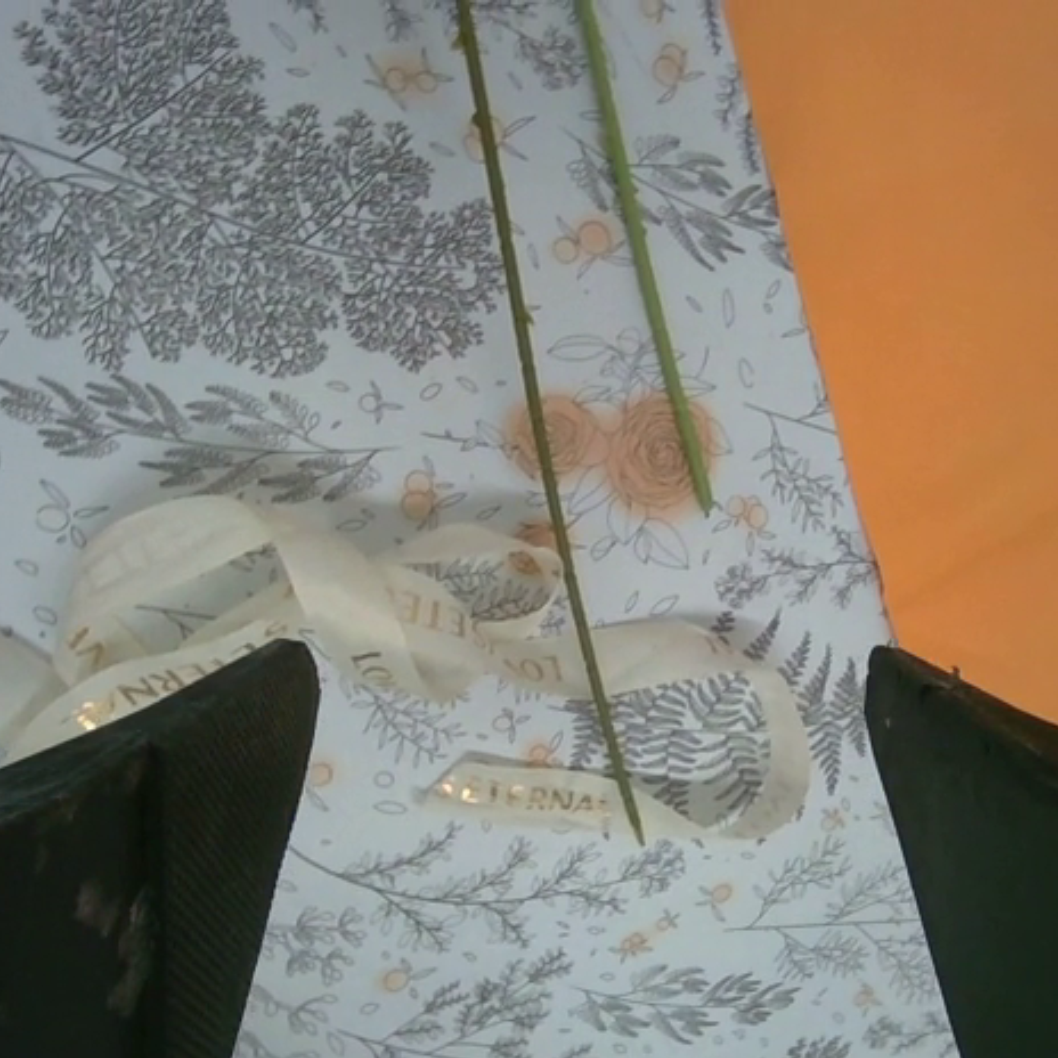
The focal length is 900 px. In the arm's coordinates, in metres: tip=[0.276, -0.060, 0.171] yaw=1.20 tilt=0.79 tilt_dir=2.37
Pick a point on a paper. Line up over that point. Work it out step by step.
Paper: pixel (165, 283)
Spot straight below the gripper: (411, 536)
Error right in the image ≈ -0.070 m
Error up in the image ≈ 0.078 m
Image right, in the arm's axes = (cos(yaw), sin(yaw)) = (cos(1.20), sin(1.20)) = (0.362, 0.932)
Image up, in the arm's axes = (-sin(yaw), cos(yaw)) = (-0.932, 0.362)
Move = error right · image right + error up · image up = -0.070 · (0.362, 0.932) + 0.078 · (-0.932, 0.362) = (-0.098, -0.037) m
Goal = tip + move = (0.276, -0.060) + (-0.098, -0.037) = (0.178, -0.097) m
Length of the move = √((-0.098)² + (-0.037)²) = 0.105 m
Already lined up (within 0.02 m)? 0.105 ≥ 0.02, so no
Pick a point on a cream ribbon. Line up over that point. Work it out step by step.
Cream ribbon: pixel (388, 625)
Spot straight below the gripper: (411, 536)
Error right in the image ≈ -0.013 m
Error up in the image ≈ -0.022 m
Image right, in the arm's axes = (cos(yaw), sin(yaw)) = (cos(1.20), sin(1.20)) = (0.362, 0.932)
Image up, in the arm's axes = (-sin(yaw), cos(yaw)) = (-0.932, 0.362)
Move = error right · image right + error up · image up = -0.013 · (0.362, 0.932) + (-0.022) · (-0.932, 0.362) = (0.016, -0.020) m
Goal = tip + move = (0.276, -0.060) + (0.016, -0.020) = (0.292, -0.080) m
Length of the move = √(0.016² + (-0.020)²) = 0.026 m
Already lined up (within 0.02 m)? 0.026 ≥ 0.02, so no
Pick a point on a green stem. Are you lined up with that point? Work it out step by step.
Green stem: pixel (575, 603)
Spot straight below the gripper: (411, 536)
Error right in the image ≈ 0.054 m
Error up in the image ≈ -0.024 m
Image right, in the arm's axes = (cos(yaw), sin(yaw)) = (cos(1.20), sin(1.20)) = (0.362, 0.932)
Image up, in the arm's axes = (-sin(yaw), cos(yaw)) = (-0.932, 0.362)
Move = error right · image right + error up · image up = 0.054 · (0.362, 0.932) + (-0.024) · (-0.932, 0.362) = (0.042, 0.042) m
Goal = tip + move = (0.276, -0.060) + (0.042, 0.042) = (0.318, -0.018) m
Length of the move = √(0.042² + 0.042²) = 0.059 m
Lined up (within 0.02 m)? 0.059 ≥ 0.02, so no
